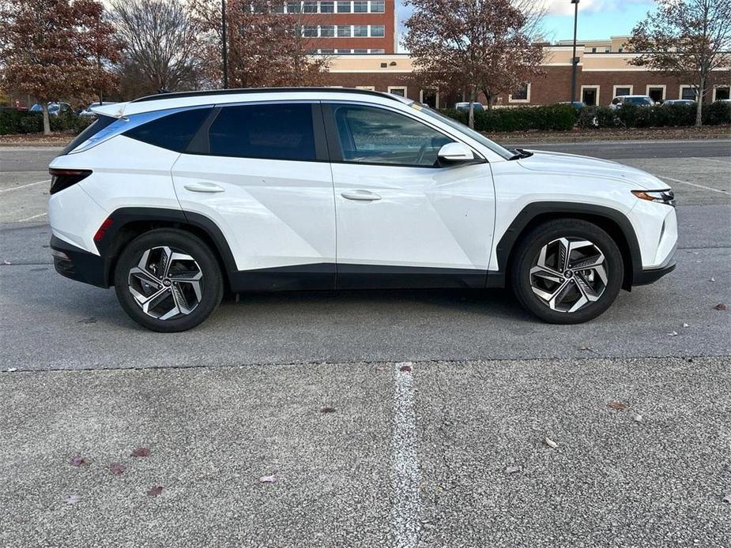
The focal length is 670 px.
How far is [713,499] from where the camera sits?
114 inches

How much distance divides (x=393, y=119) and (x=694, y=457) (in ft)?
9.78

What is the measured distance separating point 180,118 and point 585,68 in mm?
59542

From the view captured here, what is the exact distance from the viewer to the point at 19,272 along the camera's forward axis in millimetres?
7145

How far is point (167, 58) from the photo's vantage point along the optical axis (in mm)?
36812

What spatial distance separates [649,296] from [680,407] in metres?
2.23

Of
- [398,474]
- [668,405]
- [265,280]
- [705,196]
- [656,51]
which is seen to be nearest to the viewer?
[398,474]

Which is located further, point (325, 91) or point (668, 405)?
point (325, 91)

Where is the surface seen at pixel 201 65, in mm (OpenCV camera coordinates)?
(-8404, -10687, 34500)

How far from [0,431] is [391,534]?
229 centimetres

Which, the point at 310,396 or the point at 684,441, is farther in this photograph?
the point at 310,396

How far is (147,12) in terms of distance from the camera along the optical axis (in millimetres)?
36062

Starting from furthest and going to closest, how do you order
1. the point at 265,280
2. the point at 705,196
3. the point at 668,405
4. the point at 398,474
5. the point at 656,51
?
the point at 656,51, the point at 705,196, the point at 265,280, the point at 668,405, the point at 398,474

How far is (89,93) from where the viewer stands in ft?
112

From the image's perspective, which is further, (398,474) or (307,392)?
(307,392)

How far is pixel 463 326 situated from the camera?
5148 millimetres

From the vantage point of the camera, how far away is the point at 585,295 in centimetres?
502

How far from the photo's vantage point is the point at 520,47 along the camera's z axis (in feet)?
99.5

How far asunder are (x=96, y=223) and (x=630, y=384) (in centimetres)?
383

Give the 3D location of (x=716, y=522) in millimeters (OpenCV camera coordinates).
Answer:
(1423, 1008, 2736)

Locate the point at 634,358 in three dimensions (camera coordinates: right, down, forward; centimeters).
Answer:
(178, 56, 445)

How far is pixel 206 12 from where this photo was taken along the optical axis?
3152 centimetres

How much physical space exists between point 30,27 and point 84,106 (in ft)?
14.9
